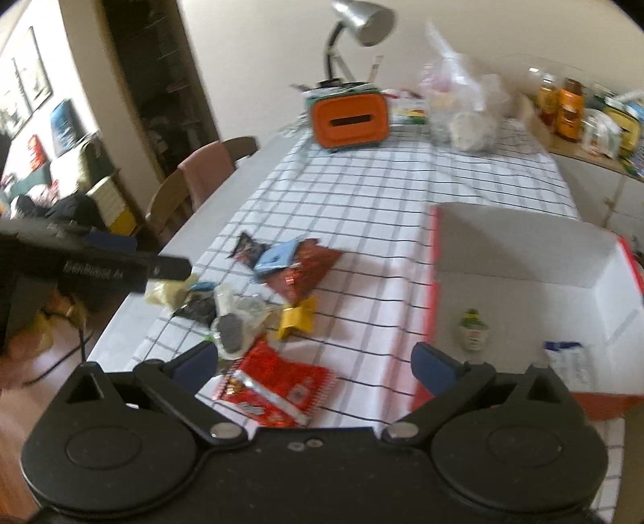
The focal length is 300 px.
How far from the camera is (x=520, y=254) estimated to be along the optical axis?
0.325 meters

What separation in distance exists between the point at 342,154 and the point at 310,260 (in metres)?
0.409

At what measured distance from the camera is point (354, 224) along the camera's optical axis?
49.5 cm

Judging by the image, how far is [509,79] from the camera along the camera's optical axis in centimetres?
68.4

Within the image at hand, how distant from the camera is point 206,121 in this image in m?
2.611

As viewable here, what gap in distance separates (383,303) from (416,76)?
910mm

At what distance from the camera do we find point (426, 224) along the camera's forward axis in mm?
463

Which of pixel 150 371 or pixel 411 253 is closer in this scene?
pixel 150 371

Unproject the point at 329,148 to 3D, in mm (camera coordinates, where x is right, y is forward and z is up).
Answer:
(31, 676, 303)

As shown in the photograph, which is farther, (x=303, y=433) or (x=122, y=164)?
(x=122, y=164)

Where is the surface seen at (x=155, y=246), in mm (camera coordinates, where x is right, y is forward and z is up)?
(-1124, 1888, 202)

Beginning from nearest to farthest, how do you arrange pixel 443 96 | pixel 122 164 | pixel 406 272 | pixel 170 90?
pixel 406 272
pixel 443 96
pixel 122 164
pixel 170 90

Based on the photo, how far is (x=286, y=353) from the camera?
0.351 metres

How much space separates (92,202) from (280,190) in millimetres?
1527

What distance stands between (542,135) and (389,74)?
0.570 m

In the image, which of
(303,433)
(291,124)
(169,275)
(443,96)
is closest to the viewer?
(303,433)

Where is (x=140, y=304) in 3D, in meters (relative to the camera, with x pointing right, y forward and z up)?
(-0.304, 0.454, -0.050)

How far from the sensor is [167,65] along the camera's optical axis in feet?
7.613

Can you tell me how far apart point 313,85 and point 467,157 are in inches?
26.78

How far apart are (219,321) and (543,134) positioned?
883 mm

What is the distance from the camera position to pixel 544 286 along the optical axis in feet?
1.092

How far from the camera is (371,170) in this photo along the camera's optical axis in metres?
0.611
